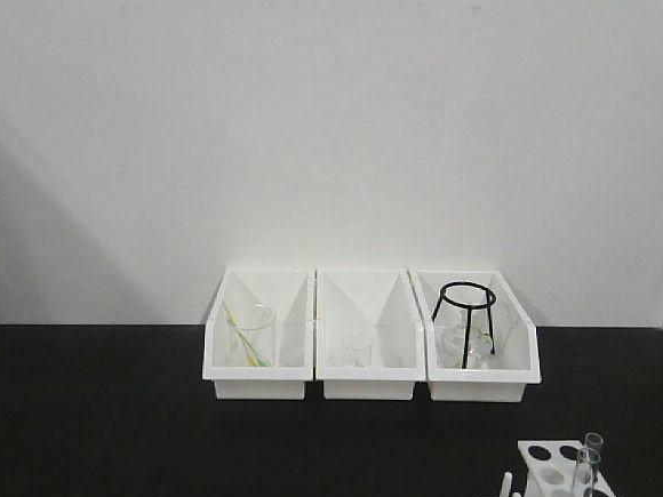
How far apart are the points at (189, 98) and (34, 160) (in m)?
0.277
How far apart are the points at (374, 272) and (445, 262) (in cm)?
12.2
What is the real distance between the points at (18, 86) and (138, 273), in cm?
34.4
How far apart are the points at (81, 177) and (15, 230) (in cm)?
15.8
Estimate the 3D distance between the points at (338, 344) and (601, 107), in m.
0.557
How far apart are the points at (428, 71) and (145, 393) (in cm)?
64.4
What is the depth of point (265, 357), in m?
0.919
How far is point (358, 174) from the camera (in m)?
0.909
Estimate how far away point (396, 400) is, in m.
0.827
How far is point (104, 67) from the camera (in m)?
0.854
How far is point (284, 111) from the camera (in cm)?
87.2
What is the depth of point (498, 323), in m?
0.927
